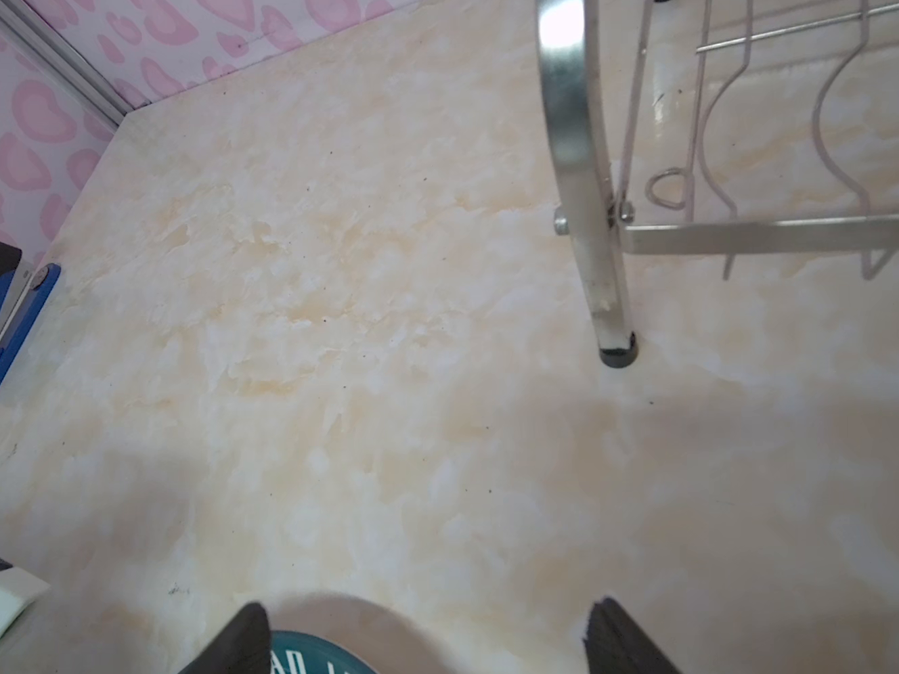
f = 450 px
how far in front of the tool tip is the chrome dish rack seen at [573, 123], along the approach around 2.5 inches
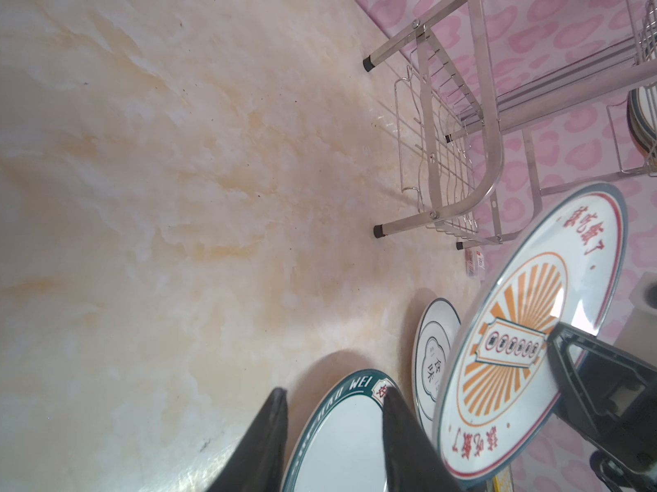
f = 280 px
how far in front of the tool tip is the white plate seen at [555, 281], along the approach around 3.3 inches
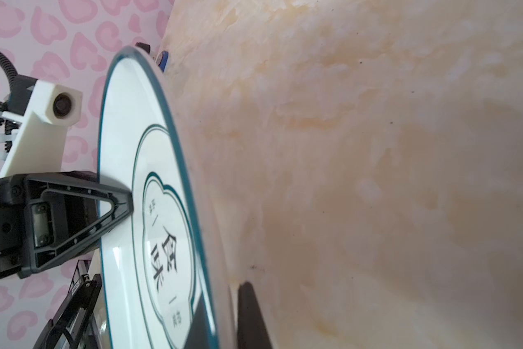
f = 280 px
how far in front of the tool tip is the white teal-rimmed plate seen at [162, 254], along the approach around 2.3 inches
